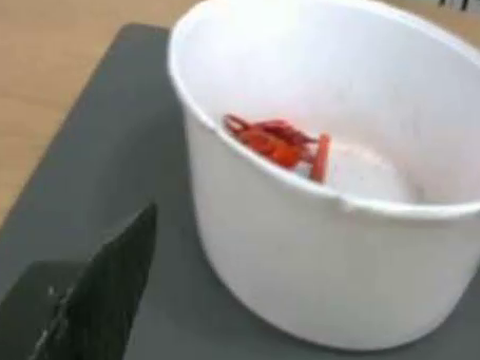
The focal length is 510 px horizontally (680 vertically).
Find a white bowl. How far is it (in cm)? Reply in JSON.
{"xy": [346, 268], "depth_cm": 25.7}
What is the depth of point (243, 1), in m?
0.375
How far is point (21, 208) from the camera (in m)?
0.329
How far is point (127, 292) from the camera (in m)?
0.111
